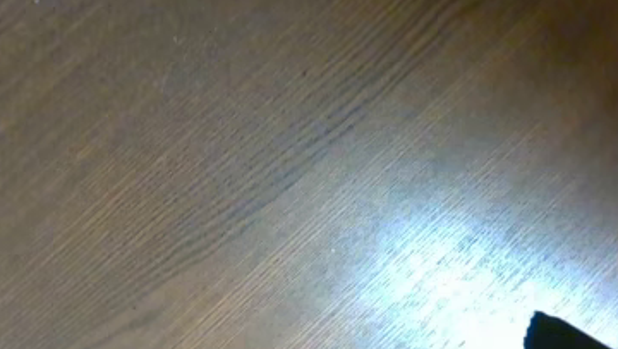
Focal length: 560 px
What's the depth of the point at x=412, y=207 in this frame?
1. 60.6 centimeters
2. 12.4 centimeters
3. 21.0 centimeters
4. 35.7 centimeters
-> 4.
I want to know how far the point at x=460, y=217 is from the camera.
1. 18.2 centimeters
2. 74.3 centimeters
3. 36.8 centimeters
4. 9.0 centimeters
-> 3.
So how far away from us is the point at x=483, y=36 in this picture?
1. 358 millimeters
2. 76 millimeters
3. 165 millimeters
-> 1.
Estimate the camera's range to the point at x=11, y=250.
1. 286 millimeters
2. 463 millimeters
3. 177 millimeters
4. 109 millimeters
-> 1.
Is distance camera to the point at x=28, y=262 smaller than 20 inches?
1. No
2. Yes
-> 2.
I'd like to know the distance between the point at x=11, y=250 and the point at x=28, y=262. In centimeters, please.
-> 1.2 centimeters
